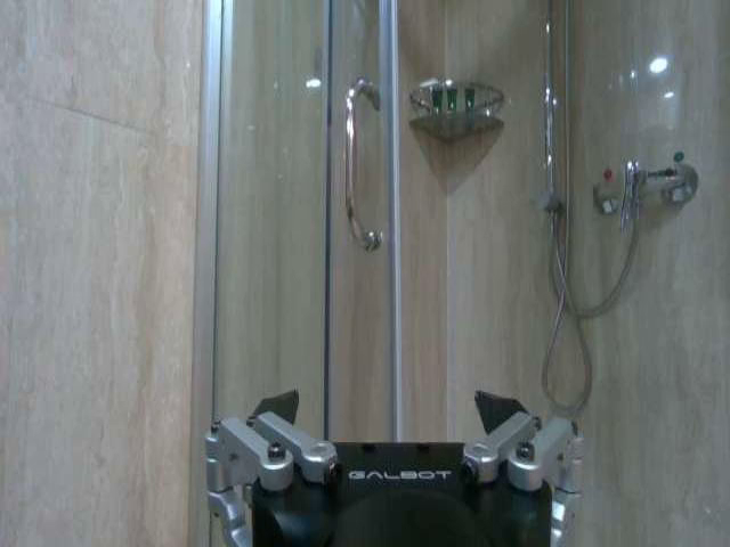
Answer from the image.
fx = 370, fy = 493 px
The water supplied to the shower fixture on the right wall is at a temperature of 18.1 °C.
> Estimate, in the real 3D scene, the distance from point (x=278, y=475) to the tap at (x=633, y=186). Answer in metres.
1.014
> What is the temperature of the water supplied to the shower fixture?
18.1 °C
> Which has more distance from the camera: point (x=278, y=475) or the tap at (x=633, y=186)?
tap at (x=633, y=186)
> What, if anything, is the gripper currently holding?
The gripper is not holding anything; its jaws are open and empty.
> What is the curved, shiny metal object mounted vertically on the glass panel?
A door handle
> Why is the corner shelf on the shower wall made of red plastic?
The corner shelf is not red plastic; it is silver-coloured and has a shiny metal rail.
